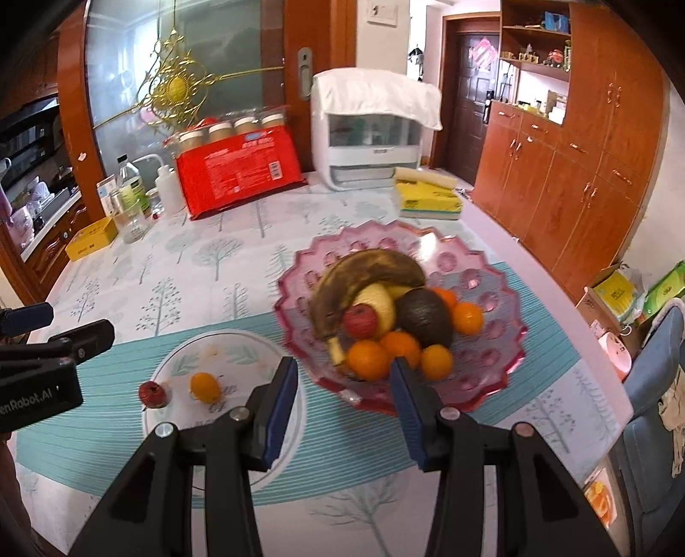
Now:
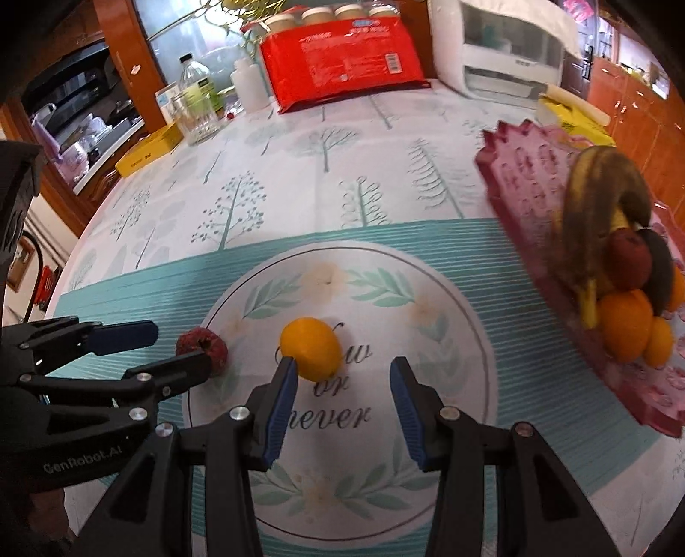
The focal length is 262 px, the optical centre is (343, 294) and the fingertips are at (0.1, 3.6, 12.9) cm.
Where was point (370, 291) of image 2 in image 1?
[235, 357]
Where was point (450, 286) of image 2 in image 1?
[279, 351]
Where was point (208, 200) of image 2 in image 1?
[144, 299]
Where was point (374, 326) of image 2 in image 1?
[237, 375]
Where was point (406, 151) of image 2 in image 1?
[269, 259]
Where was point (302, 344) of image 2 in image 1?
[201, 386]
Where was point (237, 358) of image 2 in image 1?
[170, 397]
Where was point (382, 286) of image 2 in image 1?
[242, 354]
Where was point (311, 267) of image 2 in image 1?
[205, 346]
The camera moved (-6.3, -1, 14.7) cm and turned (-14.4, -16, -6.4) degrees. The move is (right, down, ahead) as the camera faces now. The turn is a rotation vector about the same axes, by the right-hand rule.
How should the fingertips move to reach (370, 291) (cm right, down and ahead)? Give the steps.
In image 1: (235, 357)
Lens distortion: too large to triangulate
Depth by eye ~ 17.0 cm
Right of the camera = (x - centre x) * depth / focal length = (370 - 343) * 17.0 / 262 = 1.8 cm
Down from the camera = (y - centre y) * depth / focal length = (291 - 294) * 17.0 / 262 = -0.2 cm
From the fingertips = (right, down, depth) - fingertips = (1.8, -0.2, 17.0) - (0.1, 3.6, 12.9) = (1.7, -3.8, 4.1) cm
Would closing now pinch that exact spot? no
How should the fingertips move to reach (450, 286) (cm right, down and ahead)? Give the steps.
In image 1: (279, 351)
Lens distortion: too large to triangulate
Depth by eye ~ 16.3 cm
Right of the camera ~ 7.1 cm
Down from the camera ~ -0.5 cm
From the fingertips = (right, down, depth) - fingertips = (7.1, -0.5, 16.3) - (0.1, 3.6, 12.9) = (7.0, -4.1, 3.4) cm
Would closing now pinch that exact spot? no
